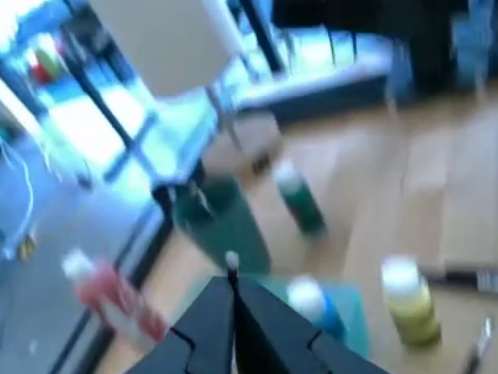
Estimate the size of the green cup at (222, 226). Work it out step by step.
Real span ~ 12.6 cm
Edge pixels: (193, 186), (255, 273)
Span in pixels = sqrt((255 - 193)**2 + (273 - 186)**2) = 107 px
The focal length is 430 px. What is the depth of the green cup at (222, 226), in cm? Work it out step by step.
Depth = focal length * real span / span in pixels = 430 * 12.6 / 107 = 50.6 cm
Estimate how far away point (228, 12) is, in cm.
56.1
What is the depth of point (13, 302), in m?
2.565
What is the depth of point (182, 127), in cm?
305.4
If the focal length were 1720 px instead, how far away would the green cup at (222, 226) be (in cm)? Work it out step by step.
Depth = focal length * real span / span in pixels = 1720 * 12.6 / 107 = 202.5 cm
